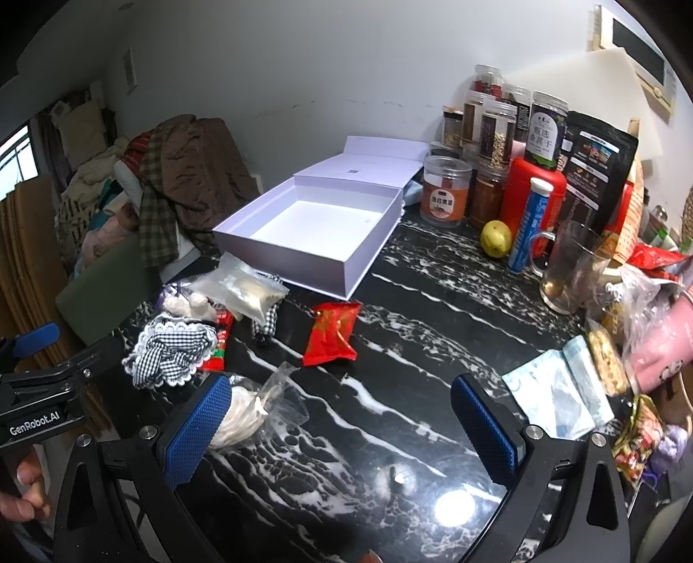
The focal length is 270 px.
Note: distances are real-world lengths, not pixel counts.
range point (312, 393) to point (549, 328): 12 in.
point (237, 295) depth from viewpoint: 10 in.
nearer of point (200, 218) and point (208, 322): Point (208, 322).
